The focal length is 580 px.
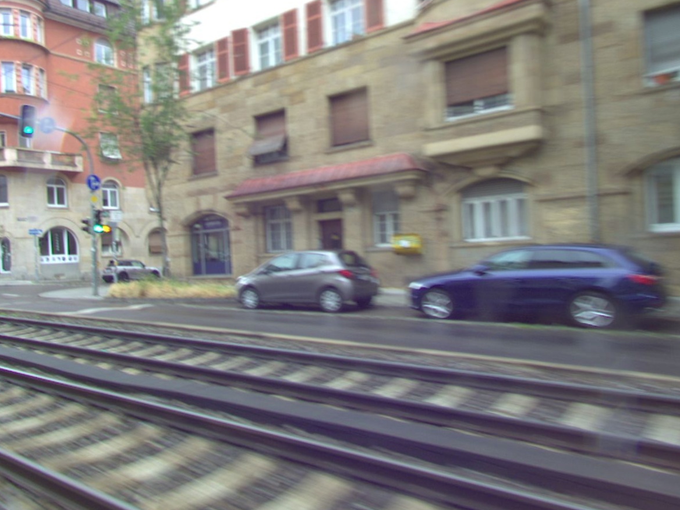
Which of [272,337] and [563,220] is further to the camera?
[563,220]

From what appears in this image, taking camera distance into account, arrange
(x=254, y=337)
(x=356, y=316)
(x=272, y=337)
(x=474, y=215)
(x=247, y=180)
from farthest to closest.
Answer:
1. (x=247, y=180)
2. (x=474, y=215)
3. (x=356, y=316)
4. (x=272, y=337)
5. (x=254, y=337)

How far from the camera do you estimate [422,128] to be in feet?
56.6

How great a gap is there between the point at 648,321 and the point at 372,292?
18.0ft

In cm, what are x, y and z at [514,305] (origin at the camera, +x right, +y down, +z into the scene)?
(317, 90, 1122)

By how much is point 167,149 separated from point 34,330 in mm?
8530

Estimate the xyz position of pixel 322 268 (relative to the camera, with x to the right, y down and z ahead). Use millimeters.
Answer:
(-448, 323, 13877)

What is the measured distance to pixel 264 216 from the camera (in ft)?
69.1

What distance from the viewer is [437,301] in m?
12.1

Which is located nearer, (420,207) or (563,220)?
(563,220)

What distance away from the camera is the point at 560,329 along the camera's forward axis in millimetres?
10793

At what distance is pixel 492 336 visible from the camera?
34.8 ft

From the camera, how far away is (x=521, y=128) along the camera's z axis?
49.5ft

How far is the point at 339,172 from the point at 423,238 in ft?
11.4

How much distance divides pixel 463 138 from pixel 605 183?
3518 mm

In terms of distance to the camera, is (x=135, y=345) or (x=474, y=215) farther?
(x=474, y=215)

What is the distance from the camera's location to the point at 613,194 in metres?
14.5

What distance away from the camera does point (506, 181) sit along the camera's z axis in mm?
16330

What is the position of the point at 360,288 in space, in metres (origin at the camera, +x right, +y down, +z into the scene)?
(0.44, 0.76, 13.74)

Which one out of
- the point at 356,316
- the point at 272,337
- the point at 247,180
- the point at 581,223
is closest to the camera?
the point at 272,337

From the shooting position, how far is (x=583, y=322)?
34.7 feet

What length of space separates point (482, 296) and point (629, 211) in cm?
520

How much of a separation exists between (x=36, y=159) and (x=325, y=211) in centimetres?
2414
